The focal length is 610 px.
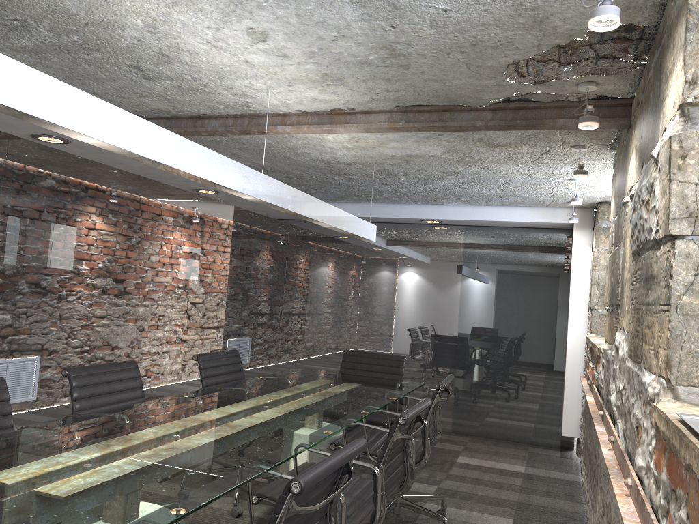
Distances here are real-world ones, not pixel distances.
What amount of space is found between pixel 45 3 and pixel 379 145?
199cm

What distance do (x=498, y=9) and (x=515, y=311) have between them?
4.21m

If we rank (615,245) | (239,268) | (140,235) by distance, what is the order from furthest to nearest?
(239,268)
(140,235)
(615,245)

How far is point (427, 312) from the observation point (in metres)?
6.01

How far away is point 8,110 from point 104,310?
3803 mm

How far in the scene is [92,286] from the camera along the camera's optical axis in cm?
482

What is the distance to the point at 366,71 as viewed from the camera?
2.42 metres

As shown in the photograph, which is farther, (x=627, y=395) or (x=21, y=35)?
(x=21, y=35)

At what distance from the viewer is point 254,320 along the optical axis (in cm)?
663

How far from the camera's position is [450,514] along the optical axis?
3.58 m

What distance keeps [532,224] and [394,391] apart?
266cm

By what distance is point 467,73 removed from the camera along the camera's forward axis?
2.36 m

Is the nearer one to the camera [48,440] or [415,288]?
[48,440]

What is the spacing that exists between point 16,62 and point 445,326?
4966 mm

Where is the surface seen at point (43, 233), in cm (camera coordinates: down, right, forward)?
(-21, -219, 434)

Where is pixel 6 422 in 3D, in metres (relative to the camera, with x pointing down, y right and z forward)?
(0.60, -1.29, 2.27)

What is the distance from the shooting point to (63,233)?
4509 mm

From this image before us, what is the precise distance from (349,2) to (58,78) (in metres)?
1.65

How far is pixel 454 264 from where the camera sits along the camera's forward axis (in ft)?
19.5

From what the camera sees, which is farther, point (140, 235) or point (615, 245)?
point (140, 235)

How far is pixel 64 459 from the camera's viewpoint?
178 cm

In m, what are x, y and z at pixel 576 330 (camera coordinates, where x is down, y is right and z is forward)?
(0.59, 1.94, 5.16)

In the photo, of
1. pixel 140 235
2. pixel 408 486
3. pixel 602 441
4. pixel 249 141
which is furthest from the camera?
pixel 140 235
